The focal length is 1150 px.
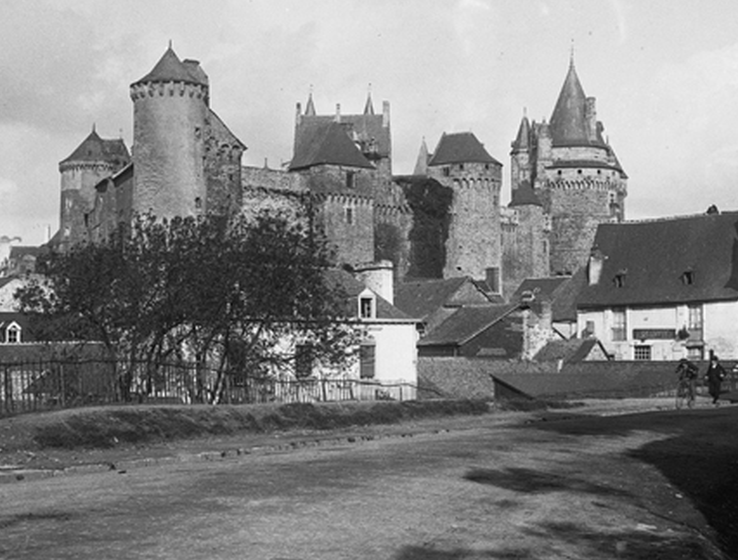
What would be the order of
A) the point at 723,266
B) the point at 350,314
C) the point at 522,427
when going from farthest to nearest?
the point at 723,266
the point at 350,314
the point at 522,427

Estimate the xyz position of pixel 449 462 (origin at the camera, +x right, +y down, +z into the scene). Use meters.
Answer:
(1.02, 2.32, 14.61)

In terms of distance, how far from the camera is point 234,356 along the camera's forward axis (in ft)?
108

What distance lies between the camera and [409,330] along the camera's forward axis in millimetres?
51908

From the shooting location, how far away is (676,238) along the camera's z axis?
2506 inches

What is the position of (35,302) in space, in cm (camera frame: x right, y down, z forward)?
(-1022, 69, 3478)

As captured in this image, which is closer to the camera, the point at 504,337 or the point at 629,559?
the point at 629,559

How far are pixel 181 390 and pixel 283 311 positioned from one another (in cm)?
505

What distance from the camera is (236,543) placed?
8.61 m

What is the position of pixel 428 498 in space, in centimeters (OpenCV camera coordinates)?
(59, 215, 1129)

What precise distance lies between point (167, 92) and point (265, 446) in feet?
175

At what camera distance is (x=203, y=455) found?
17.2 meters

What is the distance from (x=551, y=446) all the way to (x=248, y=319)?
17.1 meters

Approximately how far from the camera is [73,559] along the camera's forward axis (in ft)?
25.6

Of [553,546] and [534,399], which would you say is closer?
[553,546]

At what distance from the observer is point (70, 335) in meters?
33.1

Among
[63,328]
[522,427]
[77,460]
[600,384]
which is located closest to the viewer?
[77,460]

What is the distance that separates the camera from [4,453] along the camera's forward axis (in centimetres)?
1707

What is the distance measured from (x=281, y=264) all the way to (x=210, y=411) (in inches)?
435

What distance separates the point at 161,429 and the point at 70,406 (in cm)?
458

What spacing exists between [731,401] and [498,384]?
519 inches

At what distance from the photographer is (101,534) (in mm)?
8760

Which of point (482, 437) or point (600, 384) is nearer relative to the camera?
point (482, 437)
